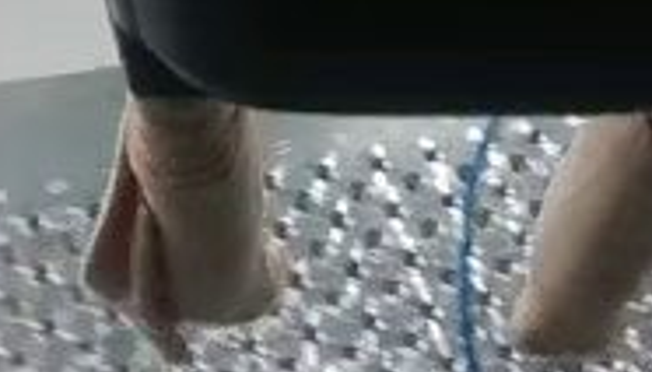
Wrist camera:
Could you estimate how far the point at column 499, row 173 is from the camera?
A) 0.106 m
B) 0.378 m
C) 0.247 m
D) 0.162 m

B

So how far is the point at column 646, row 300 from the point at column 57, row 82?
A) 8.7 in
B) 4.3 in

A

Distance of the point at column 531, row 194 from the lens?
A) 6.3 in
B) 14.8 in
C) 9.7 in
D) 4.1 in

B

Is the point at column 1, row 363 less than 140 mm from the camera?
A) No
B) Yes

A

